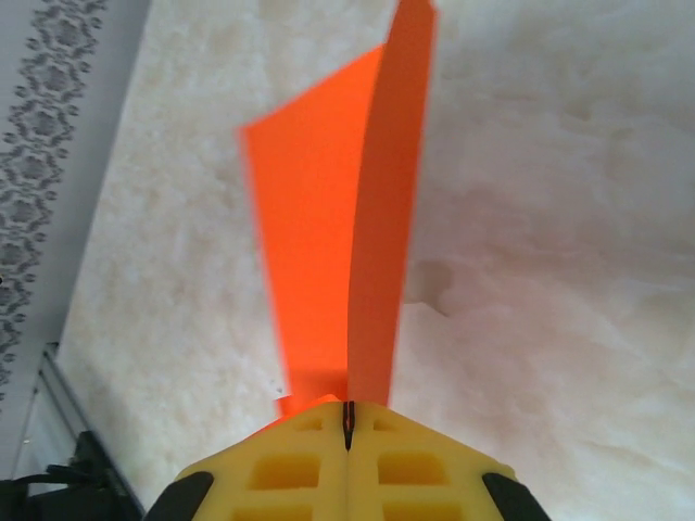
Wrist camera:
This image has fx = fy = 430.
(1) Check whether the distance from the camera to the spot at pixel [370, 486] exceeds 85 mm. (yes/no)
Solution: No
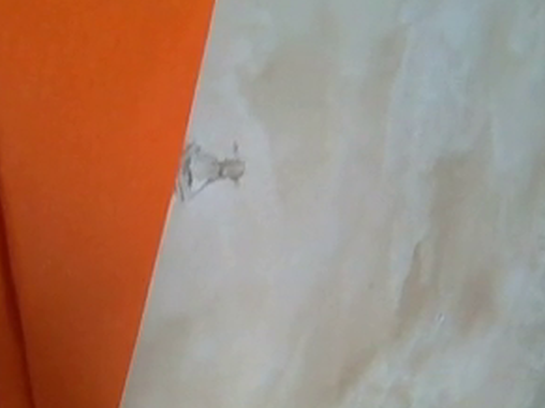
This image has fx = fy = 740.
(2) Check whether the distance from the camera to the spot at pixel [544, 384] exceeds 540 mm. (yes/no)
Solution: No
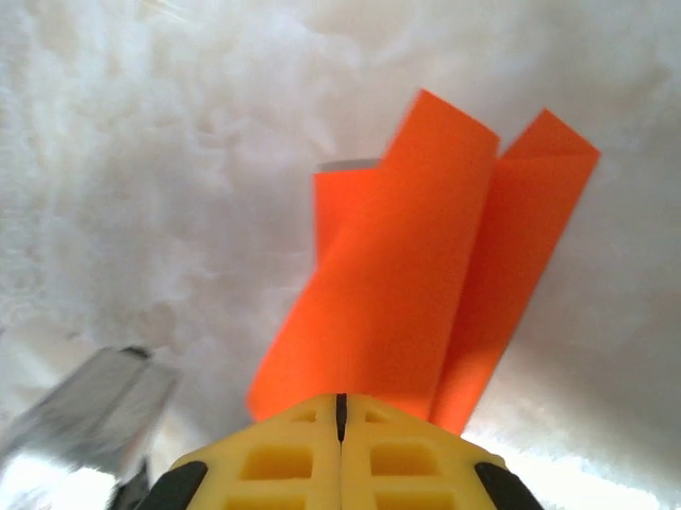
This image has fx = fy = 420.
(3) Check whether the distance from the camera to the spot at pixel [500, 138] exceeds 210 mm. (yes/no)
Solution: No
